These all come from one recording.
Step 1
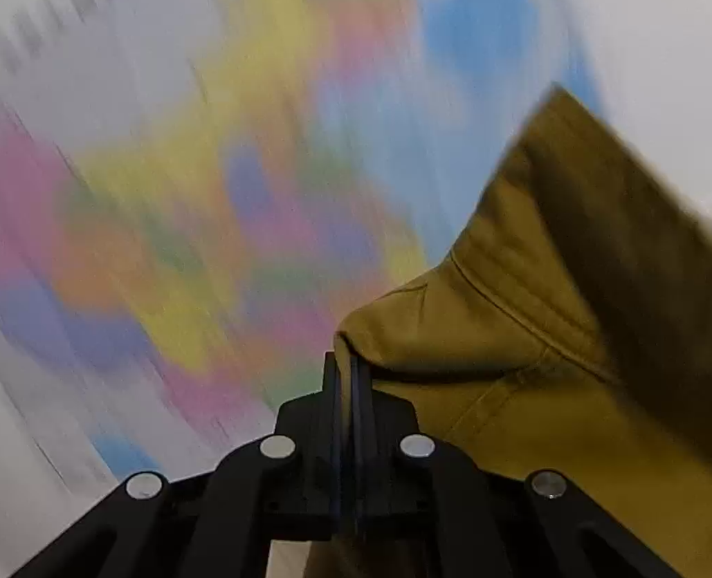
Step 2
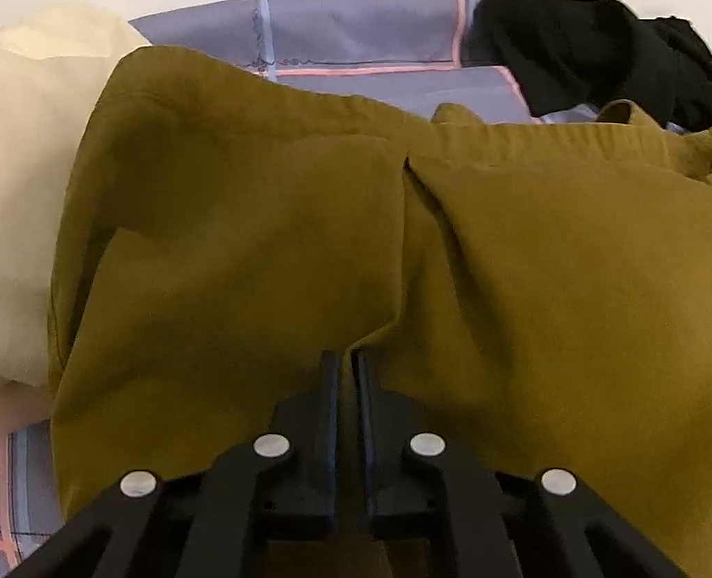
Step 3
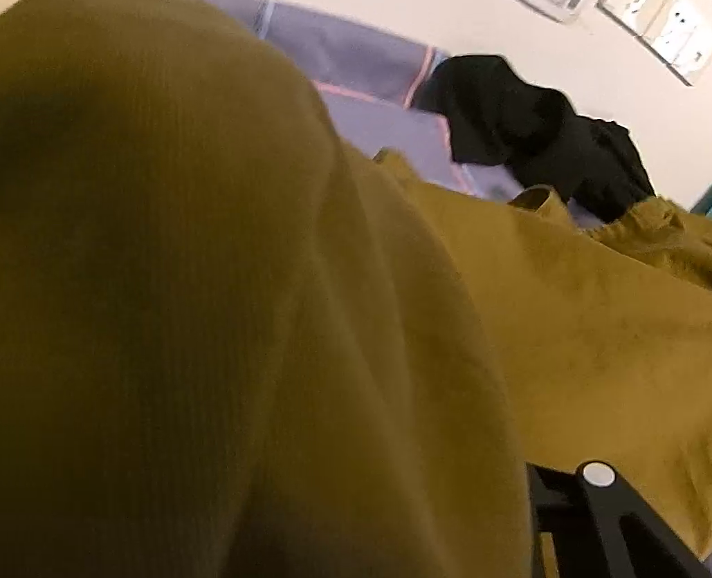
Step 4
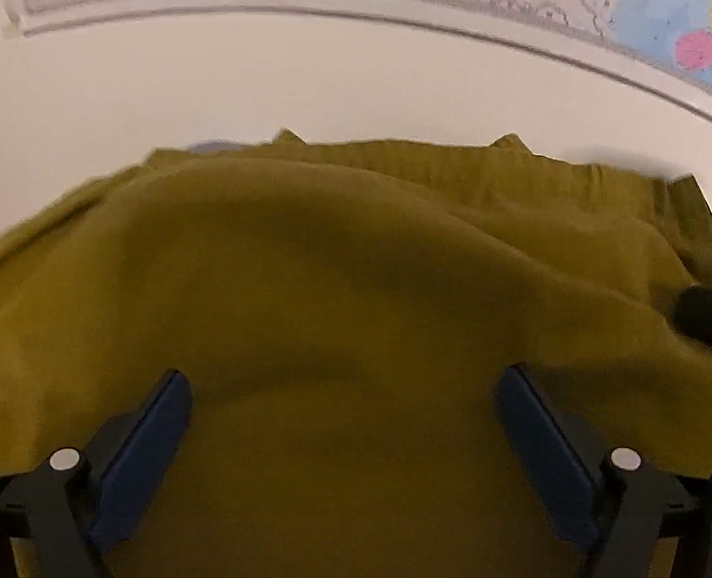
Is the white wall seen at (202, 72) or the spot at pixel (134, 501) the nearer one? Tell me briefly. I'd say the spot at pixel (134, 501).
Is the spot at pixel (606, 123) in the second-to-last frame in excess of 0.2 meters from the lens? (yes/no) Yes
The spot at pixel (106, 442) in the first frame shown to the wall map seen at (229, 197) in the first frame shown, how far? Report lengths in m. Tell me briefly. It comes to 0.399 meters.
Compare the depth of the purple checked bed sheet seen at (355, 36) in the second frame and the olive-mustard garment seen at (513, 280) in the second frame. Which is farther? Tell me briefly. The purple checked bed sheet, by depth.
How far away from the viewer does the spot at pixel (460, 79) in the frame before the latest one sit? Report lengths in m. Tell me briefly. Its depth is about 0.374 meters.
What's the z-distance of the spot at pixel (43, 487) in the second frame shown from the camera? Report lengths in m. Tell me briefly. It's 0.123 meters away.
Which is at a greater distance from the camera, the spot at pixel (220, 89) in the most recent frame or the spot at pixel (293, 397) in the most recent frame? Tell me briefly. the spot at pixel (220, 89) in the most recent frame
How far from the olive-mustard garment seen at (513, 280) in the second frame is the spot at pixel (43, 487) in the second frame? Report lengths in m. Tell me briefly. About 0.194 meters apart.
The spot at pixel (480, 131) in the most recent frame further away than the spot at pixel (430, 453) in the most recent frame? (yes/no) Yes
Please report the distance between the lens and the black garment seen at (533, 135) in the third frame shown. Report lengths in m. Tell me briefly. That's 0.370 meters.
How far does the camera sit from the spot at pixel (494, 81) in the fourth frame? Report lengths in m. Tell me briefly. About 0.219 meters from the camera.
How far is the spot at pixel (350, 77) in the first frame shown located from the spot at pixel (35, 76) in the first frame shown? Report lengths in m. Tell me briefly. Roughly 0.354 meters.
